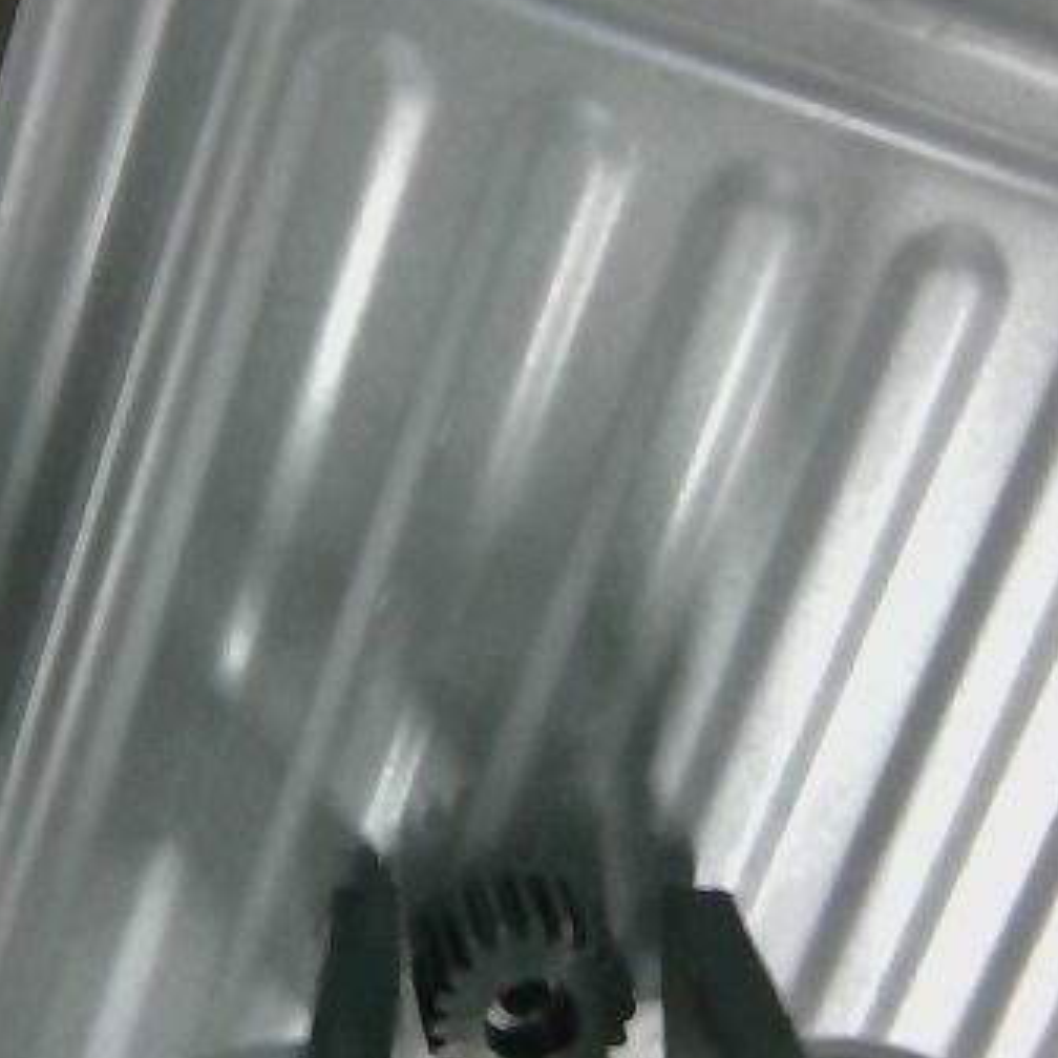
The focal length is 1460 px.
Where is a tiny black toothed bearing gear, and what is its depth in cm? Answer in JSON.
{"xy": [524, 987], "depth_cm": 15.1}
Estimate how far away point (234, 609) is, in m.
0.15
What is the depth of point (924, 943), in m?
0.16
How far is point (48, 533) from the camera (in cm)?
14.6
